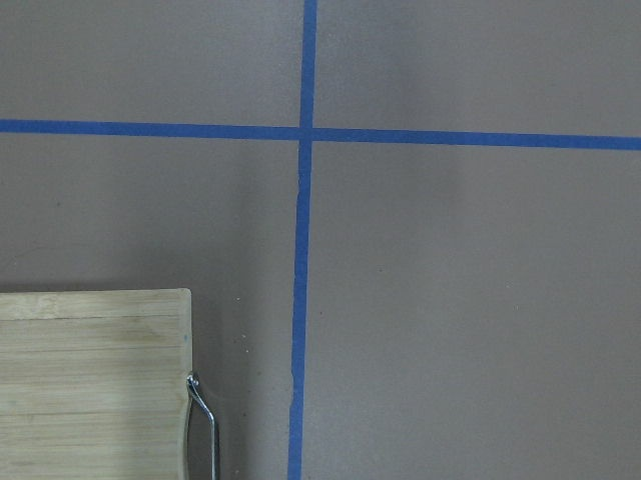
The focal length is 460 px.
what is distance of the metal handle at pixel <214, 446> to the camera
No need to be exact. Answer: about 35 cm
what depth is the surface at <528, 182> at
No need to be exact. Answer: about 36 cm
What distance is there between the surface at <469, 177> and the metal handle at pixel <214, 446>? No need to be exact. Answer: about 29 cm
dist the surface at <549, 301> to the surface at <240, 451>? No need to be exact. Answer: about 27 cm
